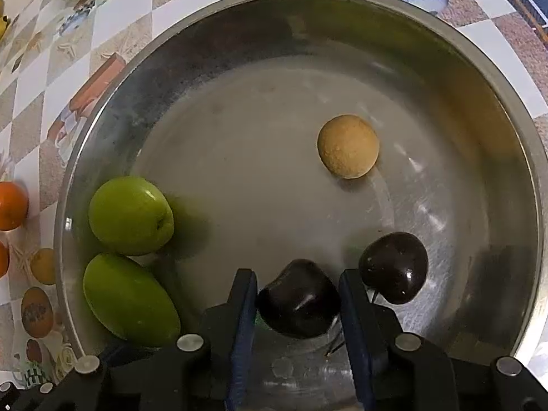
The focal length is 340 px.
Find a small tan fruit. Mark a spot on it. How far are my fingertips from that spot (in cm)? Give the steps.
Where the fingertips would meet: at (297, 285), depth ≈ 12.9 cm
Small tan fruit: at (348, 146), depth ≈ 13.1 cm
Forward = object depth - fingertip depth = 13.1 - 12.9 = 0.2 cm
Right of the fingertips ≈ 2.0 cm
Down from the fingertips ≈ -5.4 cm
Straight-line distance = √(forward² + right² + down²) = √(0.2² + 2.0² + (-5.4)²) = 5.8 cm
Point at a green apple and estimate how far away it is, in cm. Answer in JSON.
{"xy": [131, 216], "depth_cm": 14.3}
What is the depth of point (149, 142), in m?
0.18
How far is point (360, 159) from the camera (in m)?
0.13
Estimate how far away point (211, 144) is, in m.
0.17
